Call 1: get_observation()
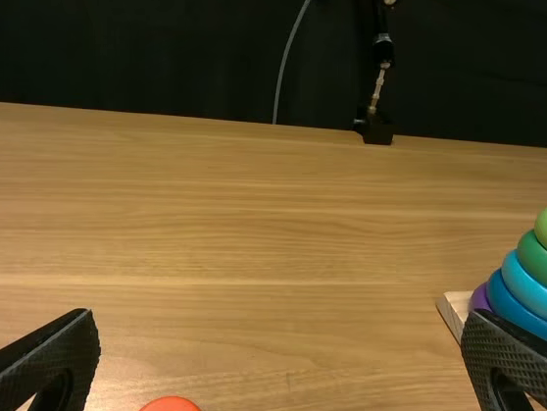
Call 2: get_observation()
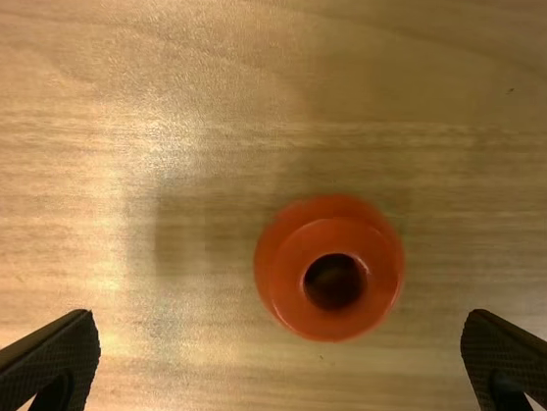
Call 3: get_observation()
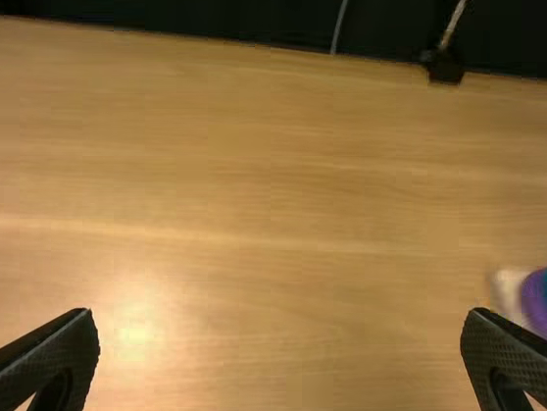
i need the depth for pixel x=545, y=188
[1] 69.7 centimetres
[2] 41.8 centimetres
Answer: 2
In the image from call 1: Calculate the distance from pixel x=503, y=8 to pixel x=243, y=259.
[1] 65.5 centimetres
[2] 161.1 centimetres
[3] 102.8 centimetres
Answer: 1
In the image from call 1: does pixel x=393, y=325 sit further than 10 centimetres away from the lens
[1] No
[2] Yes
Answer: 2
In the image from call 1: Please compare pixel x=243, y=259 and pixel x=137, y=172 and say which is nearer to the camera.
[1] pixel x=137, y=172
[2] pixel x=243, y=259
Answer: 2
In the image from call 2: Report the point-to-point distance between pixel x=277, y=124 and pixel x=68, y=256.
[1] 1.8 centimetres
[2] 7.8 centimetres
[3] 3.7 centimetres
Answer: 2
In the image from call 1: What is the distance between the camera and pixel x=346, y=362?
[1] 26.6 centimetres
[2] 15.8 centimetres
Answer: 1
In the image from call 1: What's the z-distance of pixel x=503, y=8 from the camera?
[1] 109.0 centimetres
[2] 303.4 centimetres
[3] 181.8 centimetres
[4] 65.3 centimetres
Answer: 4
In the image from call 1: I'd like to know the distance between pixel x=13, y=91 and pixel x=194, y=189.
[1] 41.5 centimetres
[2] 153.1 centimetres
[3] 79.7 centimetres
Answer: 1
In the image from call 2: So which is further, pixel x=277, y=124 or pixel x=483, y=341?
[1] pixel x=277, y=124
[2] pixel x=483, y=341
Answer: 1
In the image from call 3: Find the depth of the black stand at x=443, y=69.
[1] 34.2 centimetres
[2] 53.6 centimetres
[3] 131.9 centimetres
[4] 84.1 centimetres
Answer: 2
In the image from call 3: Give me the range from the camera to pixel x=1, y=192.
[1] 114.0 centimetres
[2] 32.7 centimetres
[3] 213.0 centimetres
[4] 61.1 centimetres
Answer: 2
